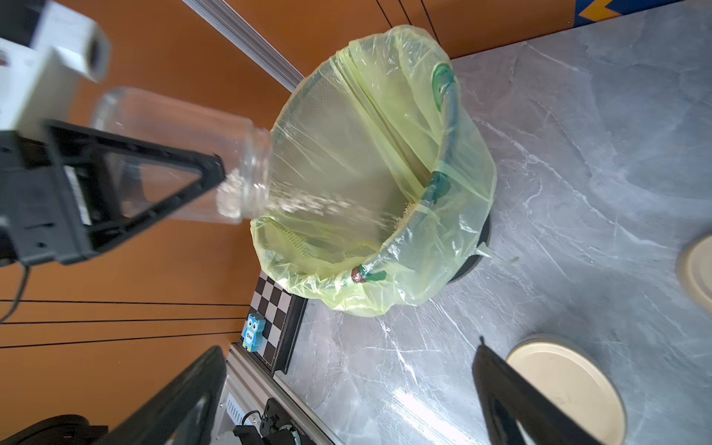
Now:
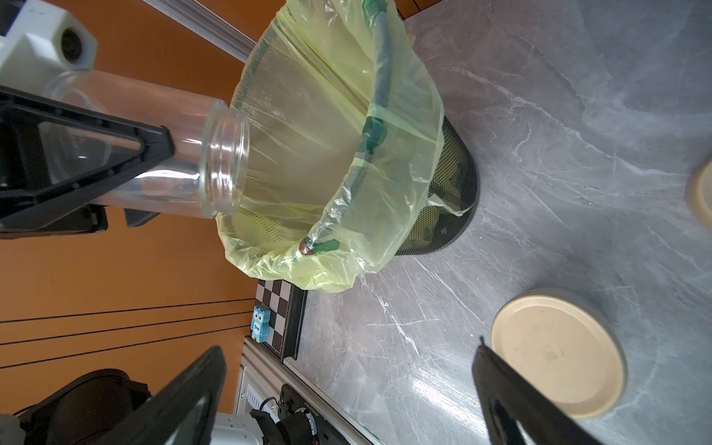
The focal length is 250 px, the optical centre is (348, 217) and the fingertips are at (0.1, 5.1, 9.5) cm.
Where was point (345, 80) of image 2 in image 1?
[387, 118]
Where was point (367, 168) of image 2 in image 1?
[429, 215]
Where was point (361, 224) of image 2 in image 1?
[415, 262]
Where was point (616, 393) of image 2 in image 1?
[617, 441]
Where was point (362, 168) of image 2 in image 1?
[425, 214]
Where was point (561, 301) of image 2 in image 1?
[569, 351]
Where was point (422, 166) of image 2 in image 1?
[472, 218]
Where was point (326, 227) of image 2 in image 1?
[383, 261]
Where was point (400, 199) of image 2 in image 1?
[448, 244]
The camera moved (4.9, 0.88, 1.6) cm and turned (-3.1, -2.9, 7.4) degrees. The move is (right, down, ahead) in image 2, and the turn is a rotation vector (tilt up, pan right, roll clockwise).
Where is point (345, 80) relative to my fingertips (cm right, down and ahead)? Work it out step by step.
Match in image 1: (387, 118)
Lens distortion: small
With the camera's turn undone = (387, 118) rotated by (3.1, 2.9, -7.4) degrees = (387, 96)
Shift in x = 387 - 345 = 42 px
Pixels from centre = 387 - 348 = 39 px
Depth = (focal length * move right - pixels from centre * move ahead) / shift = (250 * 4.9 - 39 * 1.6) / 42 = (1225 - 62.4) / 42 = 1162.6 / 42 = 27.7 cm
Right of the camera: about -0.3 cm
Down from the camera: about -14.2 cm
From the fingertips = (right, down, depth) - fingertips = (-0.3, -14.2, 27.7) - (0.1, 5.1, 9.5) = (-0.4, -19.3, 18.2) cm
Between the fingers? no
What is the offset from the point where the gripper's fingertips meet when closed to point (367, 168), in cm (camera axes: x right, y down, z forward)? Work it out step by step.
Match in image 1: (429, 215)
Lens distortion: small
With the camera's turn undone = (429, 215) rotated by (3.1, 2.9, -7.4) degrees = (442, 190)
Shift in x = 442 - 367 = 75 px
Pixels from centre = 442 - 348 = 94 px
Depth = (focal length * move right - pixels from centre * move ahead) / shift = (250 * 4.9 - 94 * 1.6) / 75 = (1225 - 150.4) / 75 = 1074.6 / 75 = 14.3 cm
Right of the camera: about 1.1 cm
Down from the camera: about -2.6 cm
From the fingertips = (right, down, depth) - fingertips = (1.1, -2.6, 14.3) - (0.1, 5.1, 9.5) = (1.0, -7.7, 4.8) cm
Between the fingers? no
